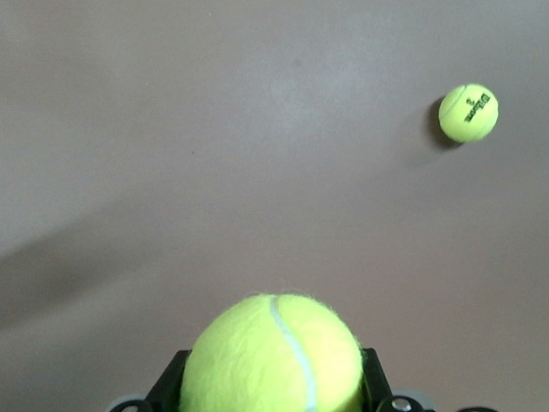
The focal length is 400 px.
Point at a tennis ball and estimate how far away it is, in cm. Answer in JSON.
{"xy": [271, 395], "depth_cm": 11.2}
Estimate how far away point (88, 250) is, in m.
0.429
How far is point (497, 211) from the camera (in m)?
0.540
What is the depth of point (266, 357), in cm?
11.8
